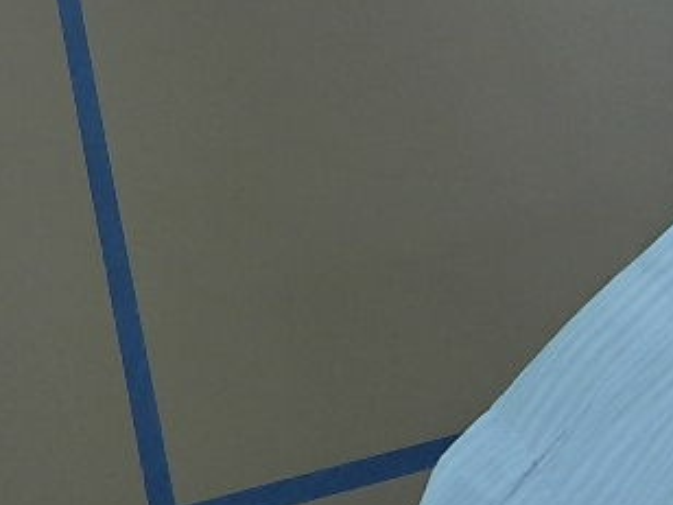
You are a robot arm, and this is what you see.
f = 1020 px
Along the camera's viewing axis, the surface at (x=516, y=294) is 42 centimeters out.
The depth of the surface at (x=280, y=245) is 42 centimeters.
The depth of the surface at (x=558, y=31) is 45 centimeters.
